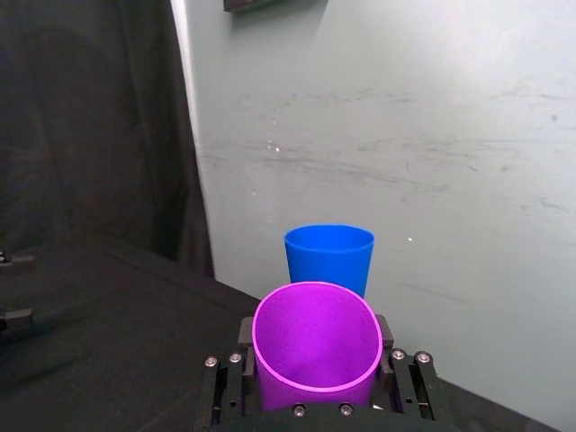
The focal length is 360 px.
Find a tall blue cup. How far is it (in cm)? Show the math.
Position in the image: (333, 254)
Opposite edges: (285, 247), (369, 263)
Span in pixels = sqrt((369 - 285)^2 + (263 - 247)^2) = 86 px
Physical span ≈ 5.6 cm
Distance = focal length * physical span / span in pixels = 360 * 5.6 / 86 = 23.4 cm
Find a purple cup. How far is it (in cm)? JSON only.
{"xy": [317, 337], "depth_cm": 17.0}
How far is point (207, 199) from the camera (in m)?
1.03
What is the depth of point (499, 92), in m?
0.49
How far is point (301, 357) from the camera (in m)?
0.17
